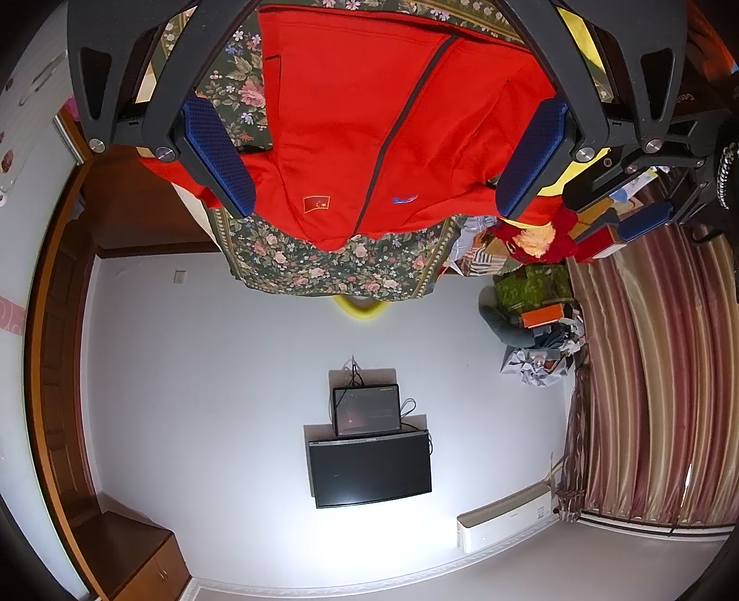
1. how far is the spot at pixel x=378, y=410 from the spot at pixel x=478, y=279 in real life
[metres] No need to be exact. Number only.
1.2
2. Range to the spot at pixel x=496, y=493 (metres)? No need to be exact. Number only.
1.6
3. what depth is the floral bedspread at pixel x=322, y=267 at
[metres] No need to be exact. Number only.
0.9
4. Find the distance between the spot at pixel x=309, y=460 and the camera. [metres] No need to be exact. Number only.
1.4
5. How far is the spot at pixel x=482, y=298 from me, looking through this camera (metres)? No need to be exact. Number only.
2.0
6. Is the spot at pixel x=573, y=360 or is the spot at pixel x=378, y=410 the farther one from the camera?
spot at pixel x=573, y=360
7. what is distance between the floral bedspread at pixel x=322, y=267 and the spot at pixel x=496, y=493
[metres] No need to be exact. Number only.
2.0
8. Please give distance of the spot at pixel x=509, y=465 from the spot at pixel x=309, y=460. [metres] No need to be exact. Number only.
1.4
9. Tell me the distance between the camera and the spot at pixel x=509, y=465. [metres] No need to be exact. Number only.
1.7
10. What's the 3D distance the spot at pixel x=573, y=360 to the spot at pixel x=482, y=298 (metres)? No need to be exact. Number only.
1.0
